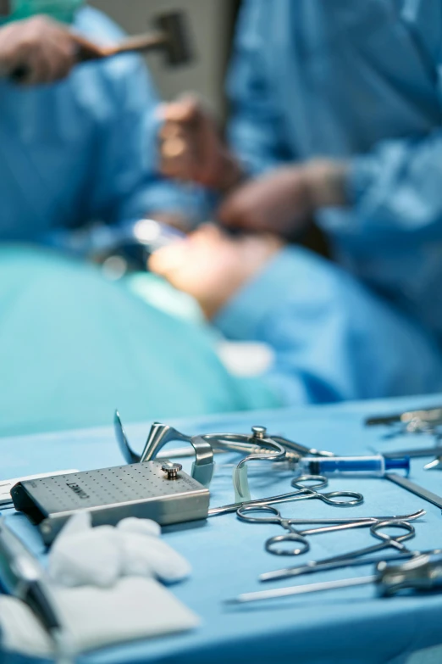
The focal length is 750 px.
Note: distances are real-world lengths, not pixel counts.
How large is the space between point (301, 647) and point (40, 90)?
4.77 ft

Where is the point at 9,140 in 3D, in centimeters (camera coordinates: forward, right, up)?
(175, -50, 45)

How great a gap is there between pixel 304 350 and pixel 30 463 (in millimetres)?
774

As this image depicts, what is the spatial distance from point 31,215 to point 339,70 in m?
0.82

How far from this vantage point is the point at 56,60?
3.94ft

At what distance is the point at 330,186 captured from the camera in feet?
5.78

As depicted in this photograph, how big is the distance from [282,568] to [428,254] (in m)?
1.25

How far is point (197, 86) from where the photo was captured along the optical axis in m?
2.22

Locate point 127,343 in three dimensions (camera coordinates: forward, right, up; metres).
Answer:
(1.12, -0.14, -0.02)

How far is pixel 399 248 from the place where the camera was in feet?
5.50

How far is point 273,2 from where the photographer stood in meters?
1.78

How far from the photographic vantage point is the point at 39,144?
1.81 metres

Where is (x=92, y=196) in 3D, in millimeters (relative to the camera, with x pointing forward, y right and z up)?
(2025, -347, 367)

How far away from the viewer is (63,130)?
1824 mm

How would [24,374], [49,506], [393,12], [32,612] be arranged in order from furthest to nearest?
[393,12] > [24,374] > [49,506] > [32,612]

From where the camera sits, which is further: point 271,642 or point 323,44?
point 323,44

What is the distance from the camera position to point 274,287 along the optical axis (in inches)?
62.2

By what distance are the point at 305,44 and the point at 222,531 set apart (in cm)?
143

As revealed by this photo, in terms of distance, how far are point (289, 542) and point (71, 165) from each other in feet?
5.01

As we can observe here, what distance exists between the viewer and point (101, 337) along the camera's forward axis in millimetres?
1091

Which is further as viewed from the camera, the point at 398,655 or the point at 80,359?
the point at 80,359

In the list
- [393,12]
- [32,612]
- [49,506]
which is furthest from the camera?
[393,12]

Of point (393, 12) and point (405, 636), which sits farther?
point (393, 12)
